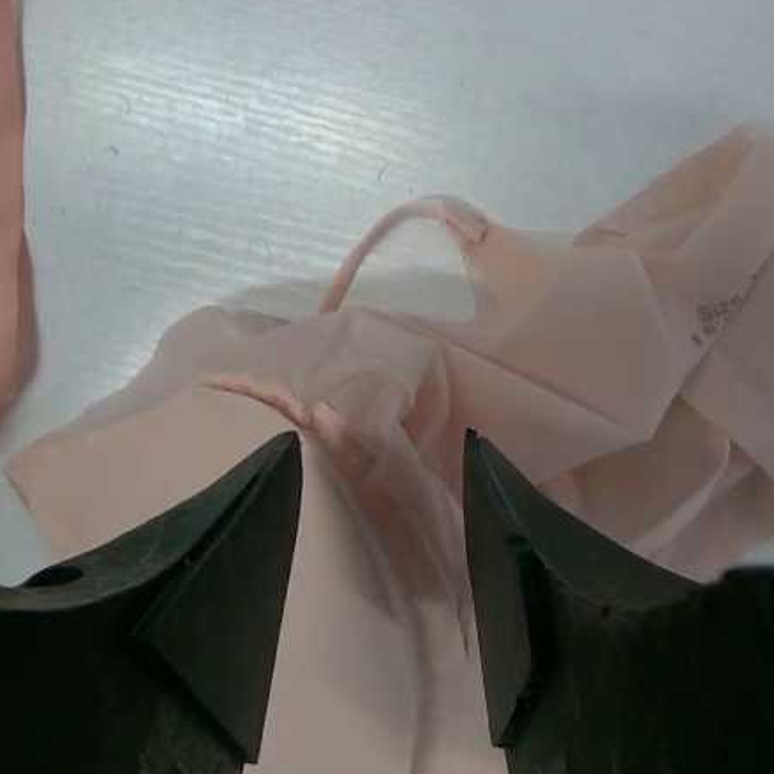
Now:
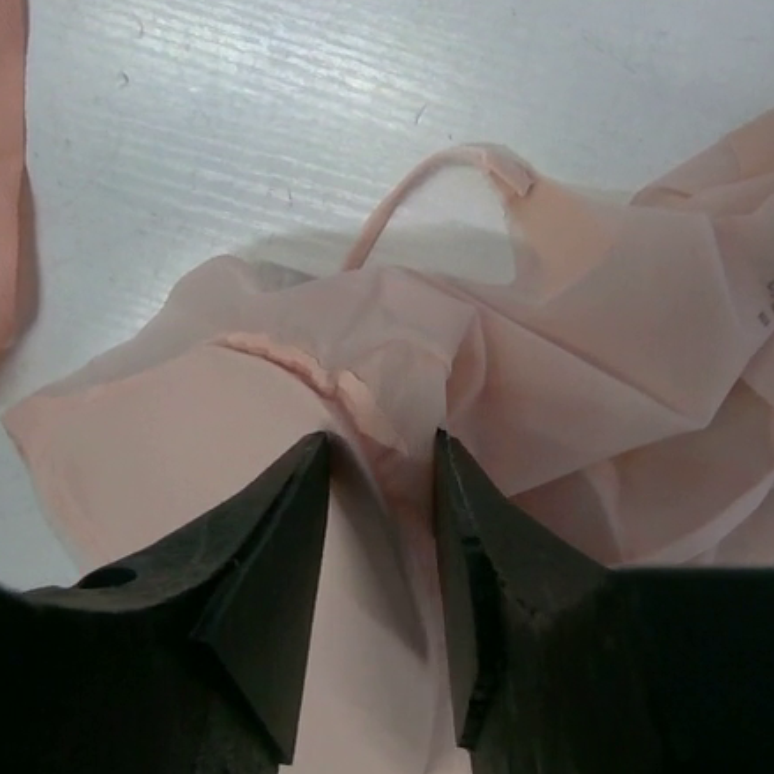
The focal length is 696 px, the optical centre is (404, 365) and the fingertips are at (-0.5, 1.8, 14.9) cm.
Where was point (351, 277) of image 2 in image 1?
[322, 319]
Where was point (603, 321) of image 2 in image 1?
[552, 349]
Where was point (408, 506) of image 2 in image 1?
[383, 520]
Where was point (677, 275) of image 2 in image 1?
[615, 305]
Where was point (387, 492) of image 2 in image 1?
[364, 506]
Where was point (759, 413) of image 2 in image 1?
[697, 426]
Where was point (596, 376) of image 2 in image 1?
[548, 398]
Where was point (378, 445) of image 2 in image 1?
[352, 465]
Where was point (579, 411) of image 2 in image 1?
[534, 430]
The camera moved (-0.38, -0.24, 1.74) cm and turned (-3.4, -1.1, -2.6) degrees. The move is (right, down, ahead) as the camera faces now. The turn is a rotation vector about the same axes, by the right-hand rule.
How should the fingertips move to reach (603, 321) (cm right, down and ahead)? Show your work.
In image 1: (552, 349)
Lens distortion: small
Corrected for the turn = (552, 349) rotated by (3.4, 1.1, 2.6) degrees = (568, 315)
Disparity in x = 568 - 603 = -35 px
Pixels from centre = 568 - 404 = 164 px
Depth = (focal length * move right - pixels from centre * move ahead) / disparity = (696 * (-0.38) - 164 * 1.74) / (-35) = (-264.48 - 285.36) / (-35) = -549.84 / (-35) = 15.7 cm
Right of the camera = (x - centre x) * depth / focal length = (603 - 404) * 15.7 / 696 = 4.5 cm
Down from the camera = (y - centre y) * depth / focal length = (321 - 365) * 15.7 / 696 = -1.0 cm
From the fingertips = (right, down, depth) - fingertips = (4.5, -1.0, 15.7) - (-0.5, 1.8, 14.9) = (5.0, -2.8, 0.8) cm
Would closing now pinch that exact spot? no
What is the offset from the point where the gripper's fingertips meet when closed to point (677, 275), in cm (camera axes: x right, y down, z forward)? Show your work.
In image 1: (615, 305)
Lens distortion: small
Corrected for the turn = (615, 305) rotated by (3.4, 1.1, 2.6) degrees = (635, 273)
Disparity in x = 635 - 677 = -42 px
Pixels from centre = 635 - 404 = 231 px
Depth = (focal length * move right - pixels from centre * move ahead) / disparity = (696 * (-0.38) - 231 * 1.74) / (-42) = (-264.48 - 401.94) / (-42) = -666.42 / (-42) = 15.9 cm
Right of the camera = (x - centre x) * depth / focal length = (677 - 404) * 15.9 / 696 = 6.2 cm
Down from the camera = (y - centre y) * depth / focal length = (275 - 365) * 15.9 / 696 = -2.1 cm
From the fingertips = (right, down, depth) - fingertips = (6.2, -2.1, 15.9) - (-0.5, 1.8, 14.9) = (6.7, -3.9, 1.0) cm
Would closing now pinch that exact spot? no
